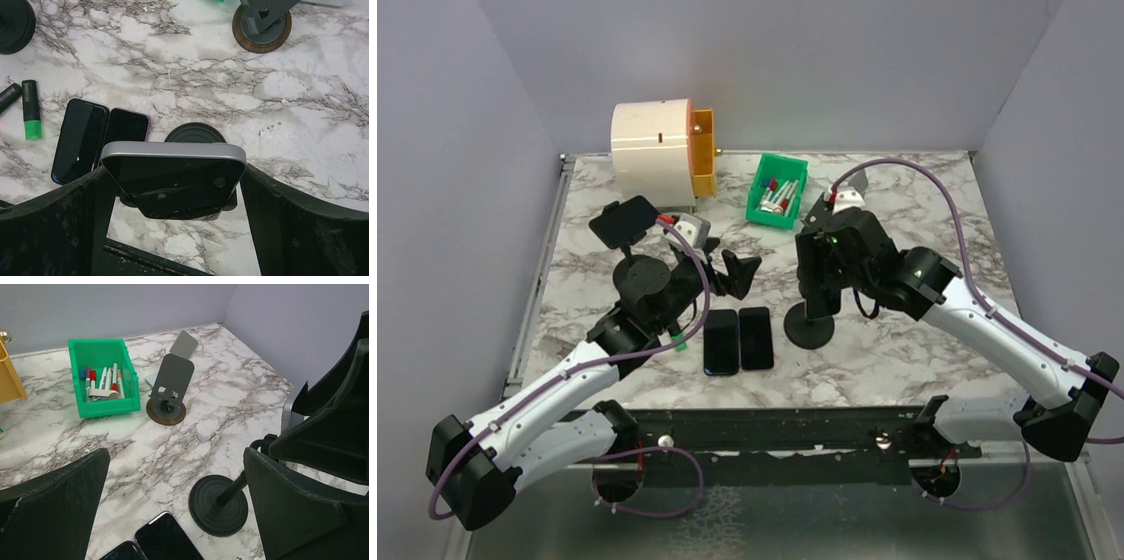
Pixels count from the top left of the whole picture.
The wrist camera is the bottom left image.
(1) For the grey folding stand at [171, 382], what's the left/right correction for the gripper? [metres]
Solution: About 0.024 m to the left.
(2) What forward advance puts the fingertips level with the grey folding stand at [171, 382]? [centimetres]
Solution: Around 28.6 cm forward.
